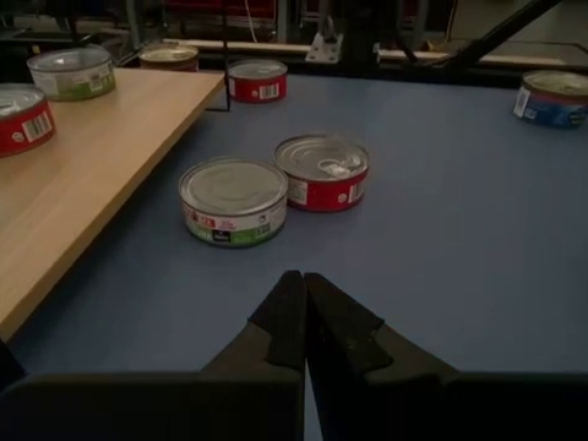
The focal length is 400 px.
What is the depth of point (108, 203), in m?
0.270
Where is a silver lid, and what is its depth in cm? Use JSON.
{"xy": [232, 185], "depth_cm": 30.9}
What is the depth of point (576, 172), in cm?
38.1
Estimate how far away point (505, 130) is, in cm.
45.7
